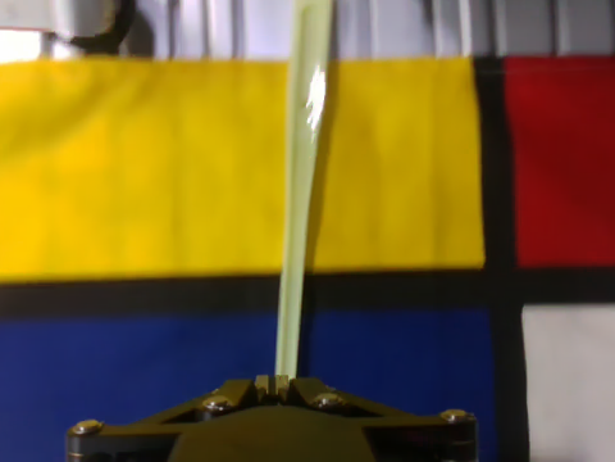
At what distance from the camera does the spot at column 177, row 191 appear? Use a full sentence.
The distance between the lens and the spot at column 177, row 191 is 0.285 m.
At what distance from the camera does the spot at column 468, row 121 appear? Use a full sentence.
The distance between the lens and the spot at column 468, row 121 is 0.291 m.
At what distance from the camera does the spot at column 131, row 35 appear? Use a full sentence.
The distance between the lens and the spot at column 131, row 35 is 0.282 m.
At what distance from the camera does the spot at column 318, row 180 appear? Use a full sentence.
The distance between the lens and the spot at column 318, row 180 is 0.289 m.
At what distance from the camera does the spot at column 605, row 54 appear? Use a full sentence.
The distance between the lens and the spot at column 605, row 54 is 0.293 m.
At what distance from the camera does the spot at column 304, row 322 appear? Use a full sentence.
The distance between the lens and the spot at column 304, row 322 is 0.292 m.
Work out how far the spot at column 48, row 440 is from the camera's viewpoint. Use a full sentence.
Measured from the camera, the spot at column 48, row 440 is 0.287 m away.
